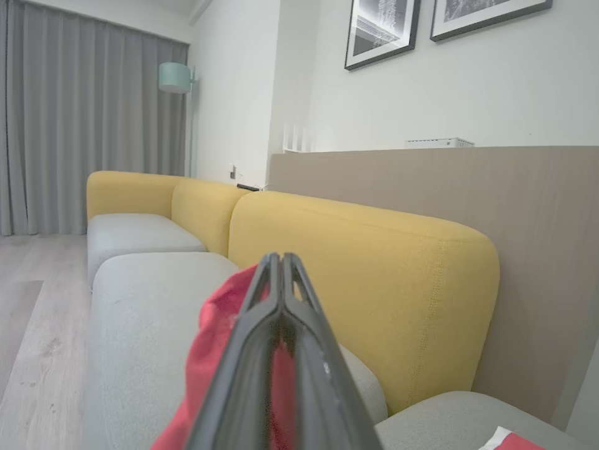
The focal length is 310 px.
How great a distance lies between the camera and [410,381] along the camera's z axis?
706 millimetres

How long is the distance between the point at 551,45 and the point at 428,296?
0.928m

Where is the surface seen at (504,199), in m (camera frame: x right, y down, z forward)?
(0.546, -0.067, 0.844)

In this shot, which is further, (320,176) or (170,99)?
(170,99)

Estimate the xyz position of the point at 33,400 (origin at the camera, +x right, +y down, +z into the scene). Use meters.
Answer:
(-0.819, 0.542, 0.831)

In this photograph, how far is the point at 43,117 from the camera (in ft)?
8.457

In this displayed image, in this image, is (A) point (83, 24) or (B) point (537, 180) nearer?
(B) point (537, 180)

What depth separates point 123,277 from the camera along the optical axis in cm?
100.8

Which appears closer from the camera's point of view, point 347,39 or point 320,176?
point 320,176

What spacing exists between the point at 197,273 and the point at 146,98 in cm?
271.9

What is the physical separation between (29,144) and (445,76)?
10.712ft

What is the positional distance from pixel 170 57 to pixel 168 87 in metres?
0.656

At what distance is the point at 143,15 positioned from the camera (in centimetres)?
291.0

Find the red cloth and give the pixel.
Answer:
(213, 337)

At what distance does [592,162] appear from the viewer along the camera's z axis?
702 millimetres

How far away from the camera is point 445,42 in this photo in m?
1.268

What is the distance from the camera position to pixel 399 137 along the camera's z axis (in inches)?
56.36

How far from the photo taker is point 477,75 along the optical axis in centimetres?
116.9
